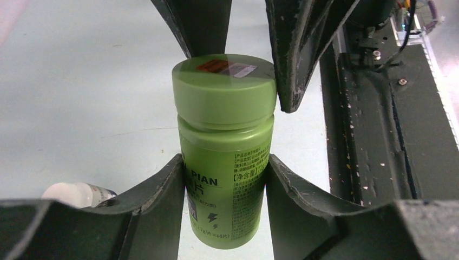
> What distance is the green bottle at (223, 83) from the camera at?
9 centimetres
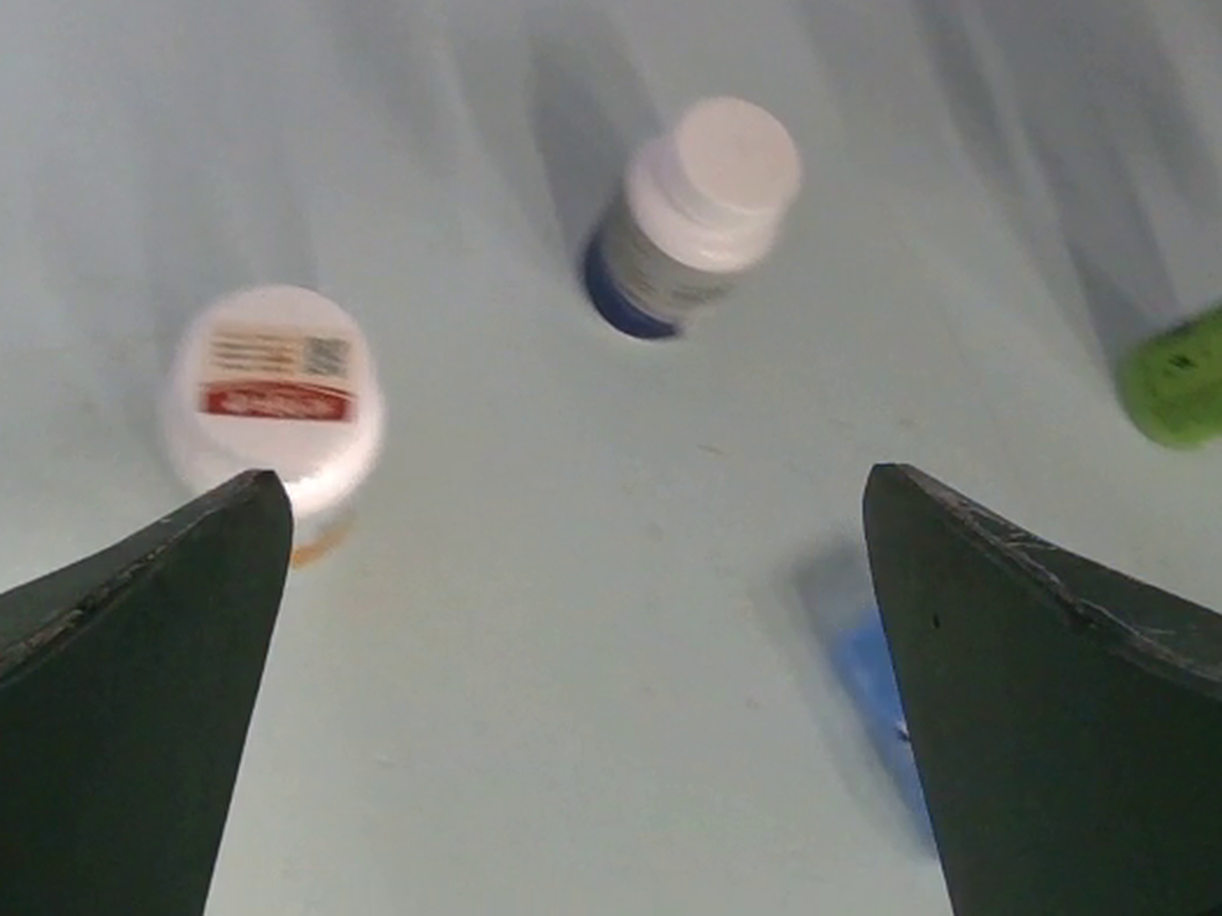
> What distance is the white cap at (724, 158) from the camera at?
29 centimetres
